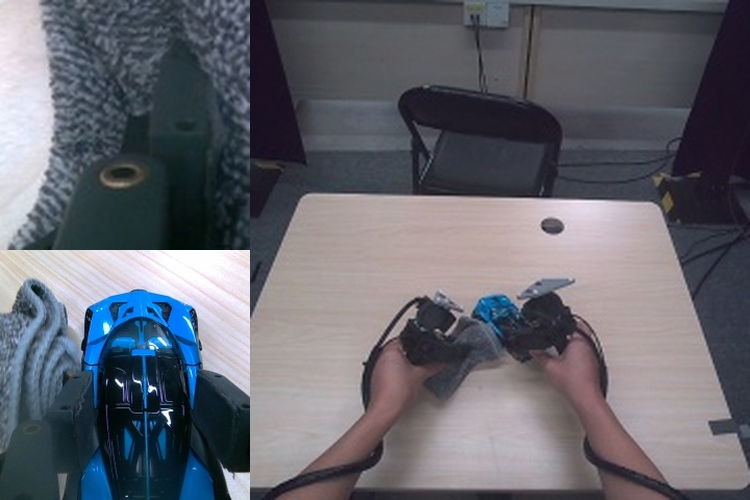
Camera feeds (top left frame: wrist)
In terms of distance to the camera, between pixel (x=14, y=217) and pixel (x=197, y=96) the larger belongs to pixel (x=14, y=217).
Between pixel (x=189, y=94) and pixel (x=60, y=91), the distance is 3 centimeters.
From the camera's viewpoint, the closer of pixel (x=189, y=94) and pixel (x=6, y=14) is pixel (x=189, y=94).
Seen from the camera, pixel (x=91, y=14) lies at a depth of 9 centimeters.
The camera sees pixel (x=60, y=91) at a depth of 10 centimeters.
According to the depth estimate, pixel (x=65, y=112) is 10 centimeters from the camera.
